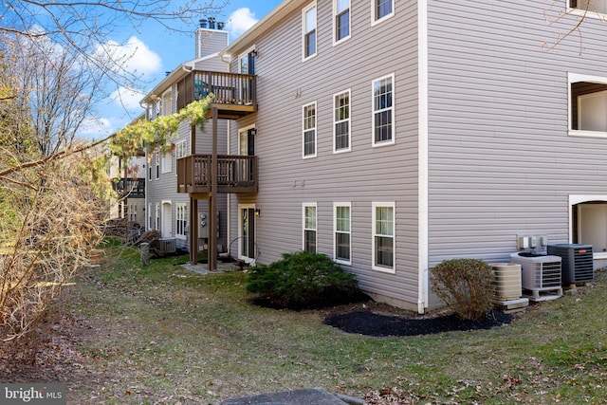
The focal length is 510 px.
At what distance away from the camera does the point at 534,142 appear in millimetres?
11398

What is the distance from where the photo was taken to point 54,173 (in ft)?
20.6

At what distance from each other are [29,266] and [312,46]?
10639mm

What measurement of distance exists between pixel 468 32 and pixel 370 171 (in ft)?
11.7

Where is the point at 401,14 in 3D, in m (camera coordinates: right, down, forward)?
(2.06, -3.94, 10.61)

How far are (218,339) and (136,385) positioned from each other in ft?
9.89

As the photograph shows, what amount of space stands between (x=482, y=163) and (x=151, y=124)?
6.91 meters

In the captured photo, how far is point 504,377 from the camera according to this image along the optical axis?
607 centimetres

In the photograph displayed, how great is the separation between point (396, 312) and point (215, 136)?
354 inches

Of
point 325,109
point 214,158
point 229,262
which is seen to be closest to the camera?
point 325,109

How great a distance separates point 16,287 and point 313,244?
9213 mm

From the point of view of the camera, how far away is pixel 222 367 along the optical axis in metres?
6.90

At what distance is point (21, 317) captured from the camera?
5676 millimetres

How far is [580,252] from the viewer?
35.0 feet

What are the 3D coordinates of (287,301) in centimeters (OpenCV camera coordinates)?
(-35, 219, 1124)

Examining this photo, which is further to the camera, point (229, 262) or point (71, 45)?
point (229, 262)

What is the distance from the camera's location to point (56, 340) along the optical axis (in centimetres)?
710

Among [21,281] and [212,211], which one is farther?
[212,211]

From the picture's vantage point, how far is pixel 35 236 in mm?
5875

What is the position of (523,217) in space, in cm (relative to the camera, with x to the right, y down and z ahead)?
(488, 34, 1122)

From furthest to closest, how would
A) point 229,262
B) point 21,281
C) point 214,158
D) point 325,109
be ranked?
point 229,262 > point 214,158 > point 325,109 > point 21,281

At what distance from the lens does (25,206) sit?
6.03 meters

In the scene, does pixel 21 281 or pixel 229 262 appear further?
pixel 229 262
